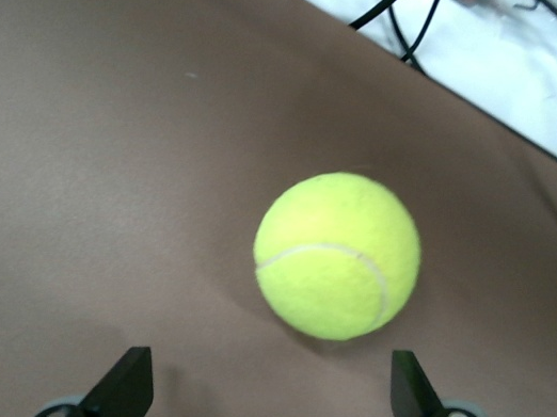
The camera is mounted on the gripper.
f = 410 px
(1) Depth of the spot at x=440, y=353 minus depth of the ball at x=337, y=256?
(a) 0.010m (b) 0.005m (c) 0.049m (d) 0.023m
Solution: c
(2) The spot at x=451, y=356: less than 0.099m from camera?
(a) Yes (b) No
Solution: b
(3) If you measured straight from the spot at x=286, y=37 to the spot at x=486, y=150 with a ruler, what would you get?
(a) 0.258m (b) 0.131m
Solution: b
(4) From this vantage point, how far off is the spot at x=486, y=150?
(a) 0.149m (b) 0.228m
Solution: b
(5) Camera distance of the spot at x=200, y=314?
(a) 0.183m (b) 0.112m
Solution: a
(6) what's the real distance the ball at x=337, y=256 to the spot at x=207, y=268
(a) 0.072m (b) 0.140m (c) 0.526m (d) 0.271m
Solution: a
